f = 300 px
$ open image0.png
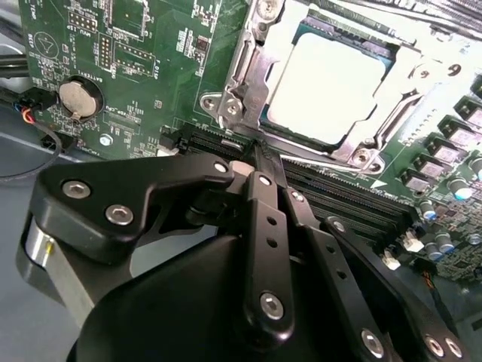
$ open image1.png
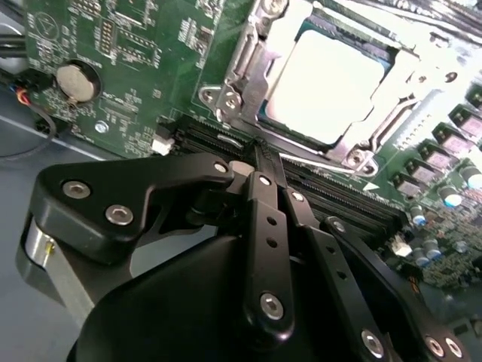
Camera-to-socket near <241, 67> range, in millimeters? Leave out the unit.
136
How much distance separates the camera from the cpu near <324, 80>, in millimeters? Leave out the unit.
130
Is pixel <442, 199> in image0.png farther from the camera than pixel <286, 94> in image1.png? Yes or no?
yes
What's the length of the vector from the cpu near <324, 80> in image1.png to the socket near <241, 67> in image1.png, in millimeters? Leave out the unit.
38
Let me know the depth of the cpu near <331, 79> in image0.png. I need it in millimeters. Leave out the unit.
128
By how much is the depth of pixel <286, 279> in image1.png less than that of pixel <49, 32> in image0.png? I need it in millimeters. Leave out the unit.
69
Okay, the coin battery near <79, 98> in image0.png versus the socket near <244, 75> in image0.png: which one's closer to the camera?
socket
